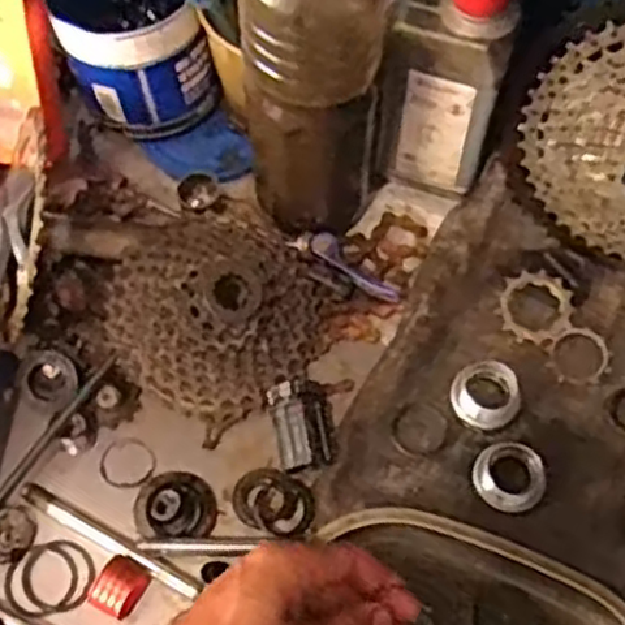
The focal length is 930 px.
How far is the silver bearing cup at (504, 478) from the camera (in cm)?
56.6
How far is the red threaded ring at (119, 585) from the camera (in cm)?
53.1
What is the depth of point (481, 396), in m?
0.573
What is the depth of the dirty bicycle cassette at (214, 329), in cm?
58.2
